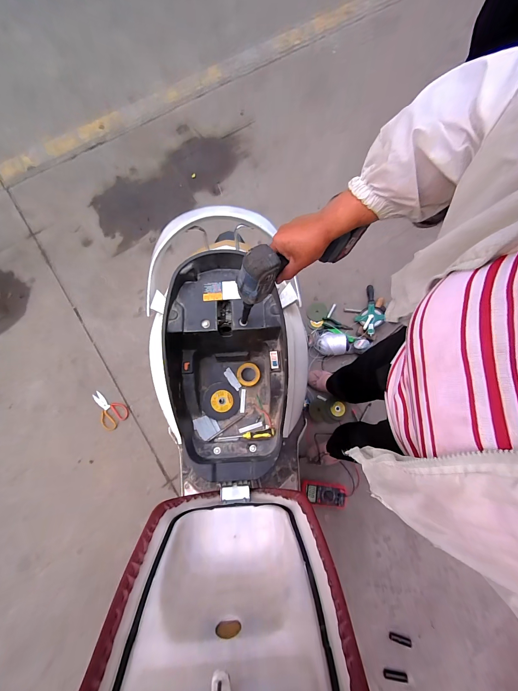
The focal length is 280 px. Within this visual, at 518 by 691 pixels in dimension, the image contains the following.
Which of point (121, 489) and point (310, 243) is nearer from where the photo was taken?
point (310, 243)

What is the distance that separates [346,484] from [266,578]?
28.19 inches

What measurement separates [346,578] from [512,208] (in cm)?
128.9

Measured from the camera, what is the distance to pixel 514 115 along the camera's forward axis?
0.244m

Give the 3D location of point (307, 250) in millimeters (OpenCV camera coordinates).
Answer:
(78, -150, 449)

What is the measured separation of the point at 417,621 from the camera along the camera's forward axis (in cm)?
101.9

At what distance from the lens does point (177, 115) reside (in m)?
1.748

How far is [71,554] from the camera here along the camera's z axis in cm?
110.5

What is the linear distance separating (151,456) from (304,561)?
3.066 feet

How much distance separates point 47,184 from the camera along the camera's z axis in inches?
64.39

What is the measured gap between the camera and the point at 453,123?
310mm

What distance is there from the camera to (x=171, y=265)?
2.249 feet

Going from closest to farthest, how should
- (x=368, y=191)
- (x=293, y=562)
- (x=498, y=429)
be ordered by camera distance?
(x=498, y=429)
(x=368, y=191)
(x=293, y=562)

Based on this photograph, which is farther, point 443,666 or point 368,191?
point 443,666

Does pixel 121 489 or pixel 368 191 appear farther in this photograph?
pixel 121 489

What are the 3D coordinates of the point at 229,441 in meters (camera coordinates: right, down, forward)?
(-0.084, 0.272, 0.766)

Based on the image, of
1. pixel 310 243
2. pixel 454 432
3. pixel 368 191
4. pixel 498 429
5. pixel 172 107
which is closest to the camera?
pixel 498 429

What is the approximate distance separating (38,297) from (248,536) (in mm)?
1548

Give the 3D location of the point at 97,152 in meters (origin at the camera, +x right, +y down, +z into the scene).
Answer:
(-0.963, -1.142, 1.692)

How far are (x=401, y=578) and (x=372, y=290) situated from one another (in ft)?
4.055

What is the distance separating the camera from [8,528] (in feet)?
3.859

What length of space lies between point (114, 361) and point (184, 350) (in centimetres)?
79.9

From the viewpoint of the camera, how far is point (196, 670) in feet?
1.144
